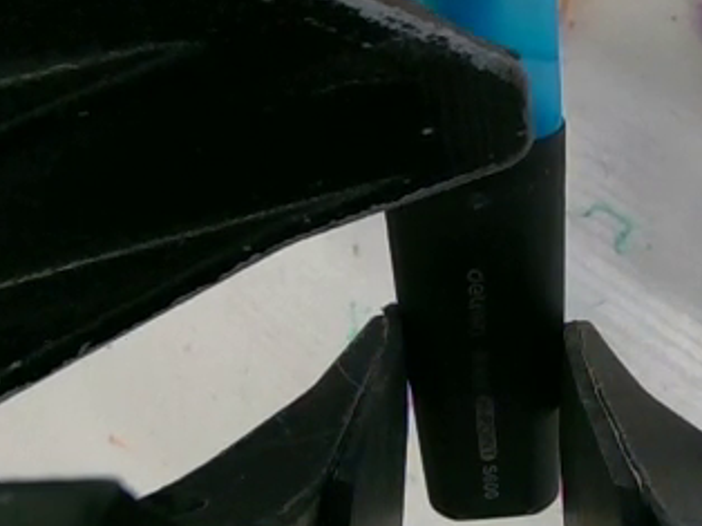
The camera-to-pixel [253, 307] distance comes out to 11.7 inches.
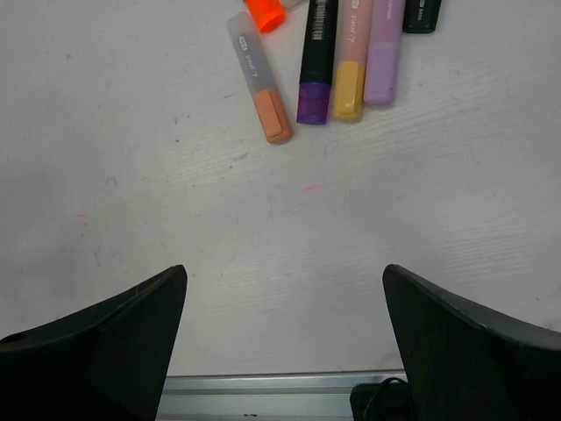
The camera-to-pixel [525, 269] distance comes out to 10.3 inches.
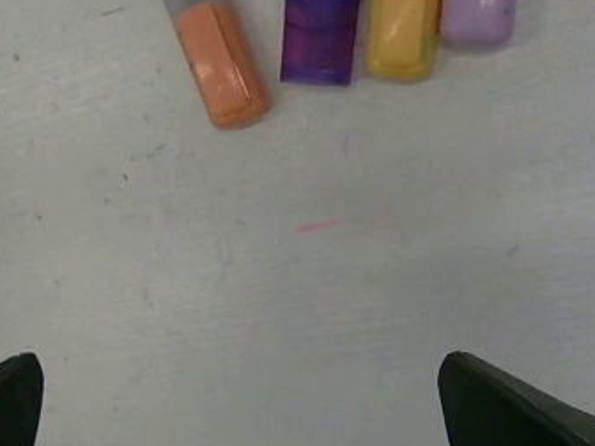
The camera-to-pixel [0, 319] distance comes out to 12.3 inches.
